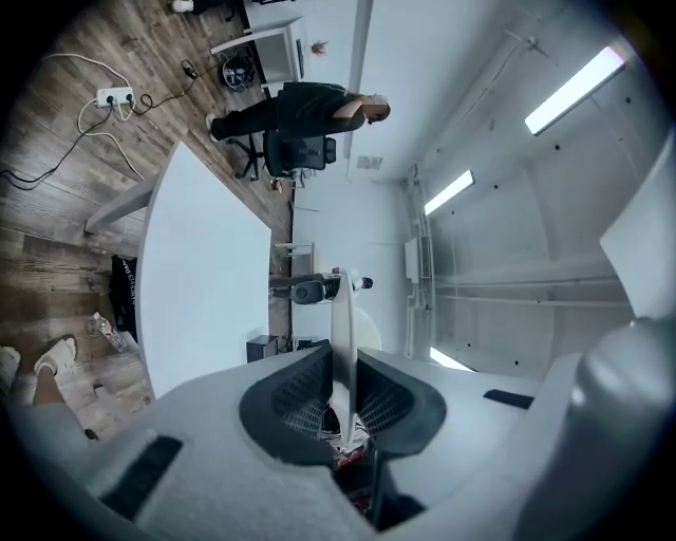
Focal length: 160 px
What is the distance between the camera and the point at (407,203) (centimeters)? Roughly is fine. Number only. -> 378
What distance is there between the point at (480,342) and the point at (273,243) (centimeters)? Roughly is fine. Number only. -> 390
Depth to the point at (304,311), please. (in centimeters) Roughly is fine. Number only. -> 345
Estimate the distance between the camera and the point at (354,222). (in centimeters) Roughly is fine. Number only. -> 369
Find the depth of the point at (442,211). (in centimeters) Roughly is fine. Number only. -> 278
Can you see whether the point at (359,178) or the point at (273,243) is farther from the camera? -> point at (359,178)
